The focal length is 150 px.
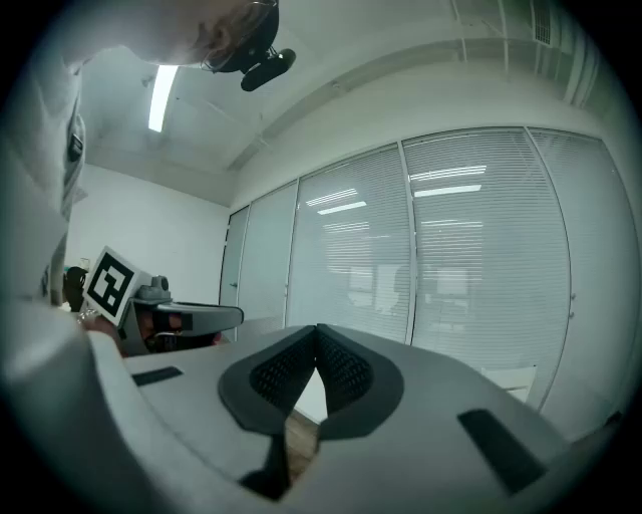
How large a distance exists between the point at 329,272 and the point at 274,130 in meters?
2.615

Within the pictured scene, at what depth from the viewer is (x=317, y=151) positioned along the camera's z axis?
1.556 m

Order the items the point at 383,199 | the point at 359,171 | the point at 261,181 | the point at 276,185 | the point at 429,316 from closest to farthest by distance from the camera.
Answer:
the point at 429,316, the point at 383,199, the point at 359,171, the point at 276,185, the point at 261,181

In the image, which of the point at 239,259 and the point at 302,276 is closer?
the point at 302,276

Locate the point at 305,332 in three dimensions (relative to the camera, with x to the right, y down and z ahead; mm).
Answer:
(-11, 54, 97)

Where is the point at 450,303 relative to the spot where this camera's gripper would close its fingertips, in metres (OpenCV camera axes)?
(0.753, 0.233, 0.588)

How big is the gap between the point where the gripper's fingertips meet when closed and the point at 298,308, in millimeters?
1353

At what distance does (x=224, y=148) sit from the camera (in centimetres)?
230.3

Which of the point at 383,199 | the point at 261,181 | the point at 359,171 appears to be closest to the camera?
the point at 383,199

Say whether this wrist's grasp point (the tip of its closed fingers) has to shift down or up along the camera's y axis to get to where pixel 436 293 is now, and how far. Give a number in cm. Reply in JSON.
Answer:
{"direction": "down", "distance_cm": 18.0}

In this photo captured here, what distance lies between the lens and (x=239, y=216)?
2638mm

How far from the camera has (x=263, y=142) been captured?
6.714 feet

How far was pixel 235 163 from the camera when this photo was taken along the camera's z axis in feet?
9.370

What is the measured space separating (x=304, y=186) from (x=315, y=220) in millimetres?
488

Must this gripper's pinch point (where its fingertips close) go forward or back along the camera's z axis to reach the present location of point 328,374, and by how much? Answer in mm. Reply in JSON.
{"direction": "back", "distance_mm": 20}

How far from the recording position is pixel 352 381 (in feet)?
0.228

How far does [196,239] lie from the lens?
2429 millimetres

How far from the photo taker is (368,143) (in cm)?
117.7

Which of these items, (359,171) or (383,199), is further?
(359,171)

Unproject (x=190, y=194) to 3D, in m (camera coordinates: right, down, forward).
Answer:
(-2.620, -1.195, 2.345)

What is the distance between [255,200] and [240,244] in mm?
780

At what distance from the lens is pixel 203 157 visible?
2411mm

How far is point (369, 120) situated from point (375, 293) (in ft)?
5.358

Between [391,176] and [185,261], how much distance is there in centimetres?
337.5

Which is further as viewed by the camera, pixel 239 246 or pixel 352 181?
pixel 239 246

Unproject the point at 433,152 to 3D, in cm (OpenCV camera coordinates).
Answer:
(83.0, -75.5, 84.0)

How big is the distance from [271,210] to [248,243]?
652 millimetres
